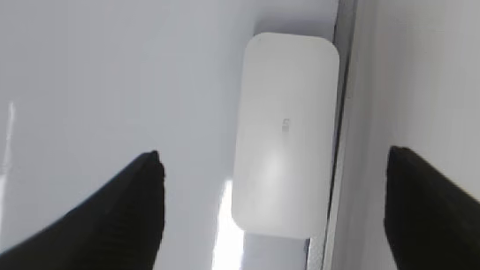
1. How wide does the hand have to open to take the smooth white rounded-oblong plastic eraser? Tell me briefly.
0.064 metres wide.
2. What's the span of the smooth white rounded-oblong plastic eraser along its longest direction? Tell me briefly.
Approximately 0.134 metres.
